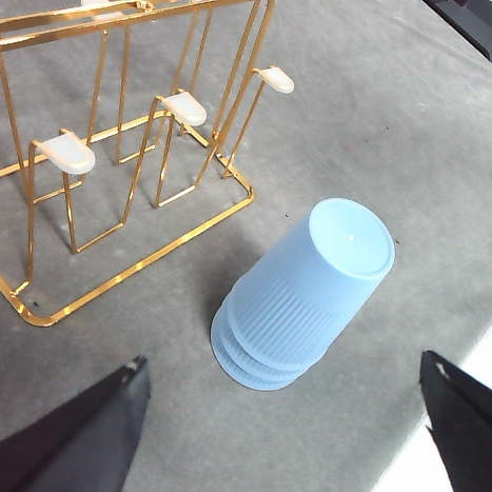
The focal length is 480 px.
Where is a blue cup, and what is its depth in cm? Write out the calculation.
Location: (286, 310)
Endpoints: (263, 256), (339, 332)
Size in pixels = sqrt((339 - 263)^2 + (332 - 256)^2) = 107 px
Real size ≈ 7.0 cm
Depth = focal length * real size / size in pixels = 480 * 7.0 / 107 = 31.4 cm
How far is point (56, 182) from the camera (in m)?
0.396
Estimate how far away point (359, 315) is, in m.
0.446
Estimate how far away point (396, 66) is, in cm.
73.4
